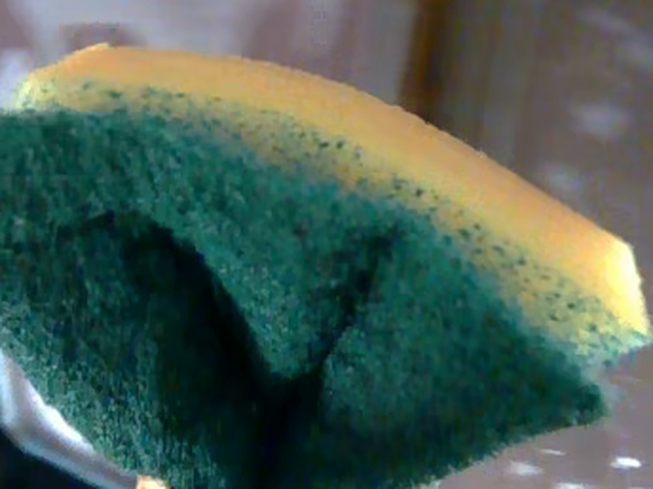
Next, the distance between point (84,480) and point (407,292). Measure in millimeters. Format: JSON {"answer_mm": 292}
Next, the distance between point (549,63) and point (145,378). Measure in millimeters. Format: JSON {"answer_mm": 133}
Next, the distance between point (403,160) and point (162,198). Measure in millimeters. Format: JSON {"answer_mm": 27}
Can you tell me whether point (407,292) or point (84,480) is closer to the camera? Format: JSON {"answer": "point (407,292)"}
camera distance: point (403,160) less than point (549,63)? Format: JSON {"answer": true}
